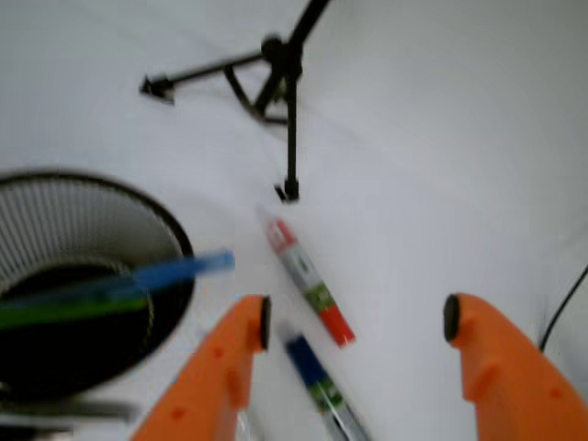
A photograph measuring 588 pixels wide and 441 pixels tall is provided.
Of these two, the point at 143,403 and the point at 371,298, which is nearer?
the point at 143,403

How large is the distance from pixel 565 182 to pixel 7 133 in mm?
613

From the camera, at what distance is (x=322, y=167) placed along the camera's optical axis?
1.212ft

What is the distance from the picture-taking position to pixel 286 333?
0.804ft

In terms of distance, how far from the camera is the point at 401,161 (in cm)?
45.2

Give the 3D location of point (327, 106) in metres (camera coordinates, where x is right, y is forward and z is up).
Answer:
(0.030, 0.410, 0.157)

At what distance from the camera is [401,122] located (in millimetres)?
409

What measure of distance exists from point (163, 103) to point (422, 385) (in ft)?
1.177

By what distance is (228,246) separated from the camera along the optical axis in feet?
0.844

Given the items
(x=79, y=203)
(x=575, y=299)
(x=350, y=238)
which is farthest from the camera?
(x=575, y=299)

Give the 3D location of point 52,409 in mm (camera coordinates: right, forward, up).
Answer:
(-127, 155, -92)

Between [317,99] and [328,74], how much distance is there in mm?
35

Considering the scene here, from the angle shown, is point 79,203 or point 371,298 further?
point 371,298

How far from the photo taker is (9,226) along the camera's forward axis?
133mm

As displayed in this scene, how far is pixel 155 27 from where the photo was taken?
0.352 metres

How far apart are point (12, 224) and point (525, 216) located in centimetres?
58.8

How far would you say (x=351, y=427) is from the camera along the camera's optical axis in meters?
0.214

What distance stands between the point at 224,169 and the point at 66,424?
0.701 feet

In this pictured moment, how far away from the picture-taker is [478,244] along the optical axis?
0.450 metres

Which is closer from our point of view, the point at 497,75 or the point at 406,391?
the point at 406,391

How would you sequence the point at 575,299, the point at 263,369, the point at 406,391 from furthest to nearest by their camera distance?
the point at 575,299 → the point at 406,391 → the point at 263,369

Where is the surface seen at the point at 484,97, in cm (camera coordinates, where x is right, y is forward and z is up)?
(21.0, 36.5, 14.9)

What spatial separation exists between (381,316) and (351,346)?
50mm
